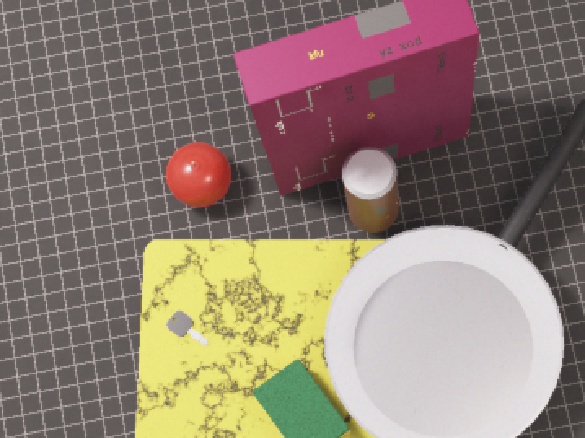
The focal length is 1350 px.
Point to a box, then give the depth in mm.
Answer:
[364, 87], 1226 mm

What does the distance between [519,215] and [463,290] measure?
99 mm

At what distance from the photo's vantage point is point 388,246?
138.3cm

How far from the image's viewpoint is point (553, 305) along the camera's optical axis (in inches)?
53.03

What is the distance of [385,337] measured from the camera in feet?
4.572

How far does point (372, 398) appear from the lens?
54.24 inches

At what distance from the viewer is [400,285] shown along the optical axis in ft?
4.616

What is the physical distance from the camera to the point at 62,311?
4.715ft

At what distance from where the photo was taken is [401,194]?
1.439m

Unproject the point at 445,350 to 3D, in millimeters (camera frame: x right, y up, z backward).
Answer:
(158, -136, -1384)

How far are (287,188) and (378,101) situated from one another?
0.197m

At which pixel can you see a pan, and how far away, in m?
[452, 329], 1.389 m

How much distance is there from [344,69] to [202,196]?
0.922 feet

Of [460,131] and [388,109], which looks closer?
[388,109]

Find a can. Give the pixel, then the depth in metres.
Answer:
(370, 189), 1.303 metres

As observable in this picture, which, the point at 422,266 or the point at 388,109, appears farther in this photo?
the point at 422,266

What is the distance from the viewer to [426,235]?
138.5cm

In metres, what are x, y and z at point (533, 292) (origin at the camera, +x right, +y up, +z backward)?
(0.246, -0.075, -1.368)

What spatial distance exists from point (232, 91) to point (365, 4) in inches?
6.97
